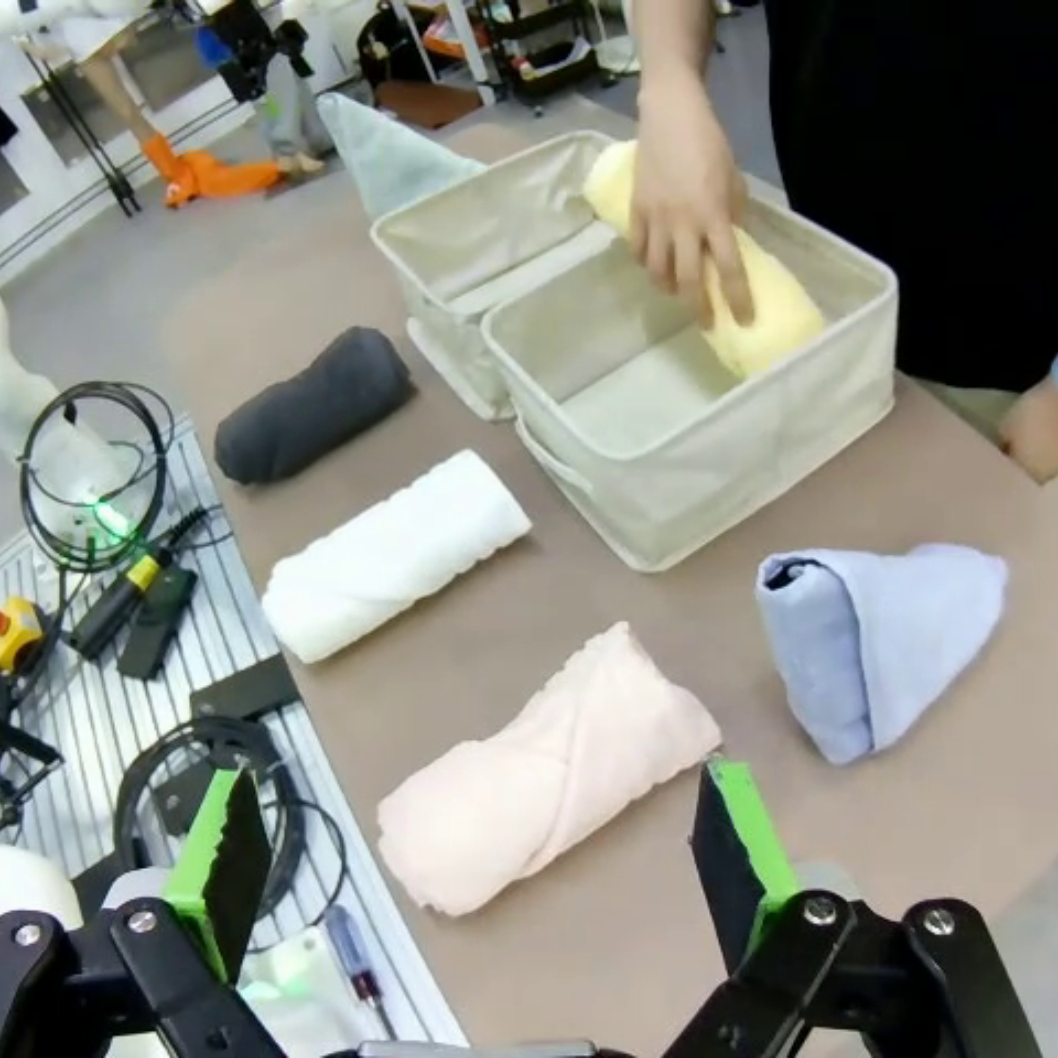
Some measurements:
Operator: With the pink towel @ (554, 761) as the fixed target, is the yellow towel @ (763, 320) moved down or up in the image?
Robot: Down
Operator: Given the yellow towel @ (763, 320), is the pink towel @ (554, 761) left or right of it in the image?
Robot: Left
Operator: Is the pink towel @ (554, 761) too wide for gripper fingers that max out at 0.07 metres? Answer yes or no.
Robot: Yes
